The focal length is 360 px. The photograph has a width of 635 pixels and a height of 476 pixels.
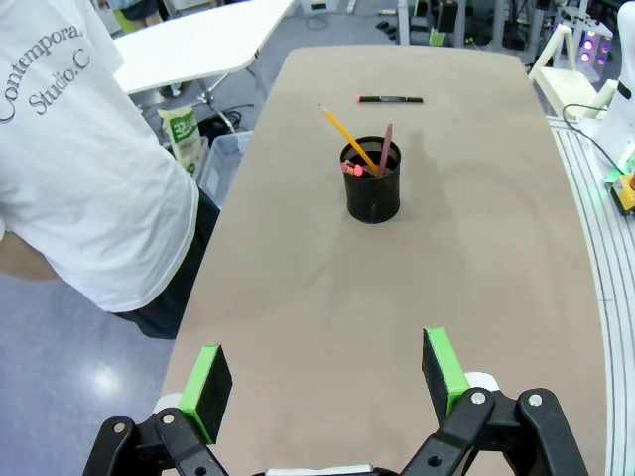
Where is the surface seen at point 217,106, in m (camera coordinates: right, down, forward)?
(-0.733, -1.004, 2.389)

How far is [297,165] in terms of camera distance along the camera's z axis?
620 mm

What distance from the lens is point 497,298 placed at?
43.9cm

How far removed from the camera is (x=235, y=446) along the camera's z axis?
0.39 m

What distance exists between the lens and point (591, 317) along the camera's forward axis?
0.40 meters

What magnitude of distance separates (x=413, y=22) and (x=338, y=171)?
2.38m

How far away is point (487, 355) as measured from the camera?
403 mm

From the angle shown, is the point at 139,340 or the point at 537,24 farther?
the point at 537,24

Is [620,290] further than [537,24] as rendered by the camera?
No

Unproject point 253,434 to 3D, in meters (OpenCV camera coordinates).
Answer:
(-0.082, 0.232, 0.397)

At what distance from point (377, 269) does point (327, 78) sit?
492 mm

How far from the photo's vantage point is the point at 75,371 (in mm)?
1479

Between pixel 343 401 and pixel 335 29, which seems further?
pixel 335 29

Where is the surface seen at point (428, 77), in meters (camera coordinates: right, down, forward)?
(0.239, -0.371, 0.711)

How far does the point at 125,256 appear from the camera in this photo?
580 mm

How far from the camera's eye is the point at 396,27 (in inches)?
101.63

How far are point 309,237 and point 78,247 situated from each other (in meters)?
0.39

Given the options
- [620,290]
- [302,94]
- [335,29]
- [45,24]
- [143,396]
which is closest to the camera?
[45,24]

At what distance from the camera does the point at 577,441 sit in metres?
0.32

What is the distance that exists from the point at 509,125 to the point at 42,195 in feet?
2.68

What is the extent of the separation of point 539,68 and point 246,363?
1.35 m

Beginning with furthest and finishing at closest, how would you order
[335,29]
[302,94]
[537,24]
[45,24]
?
[335,29] → [537,24] → [302,94] → [45,24]

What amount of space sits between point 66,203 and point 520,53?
269.0 centimetres
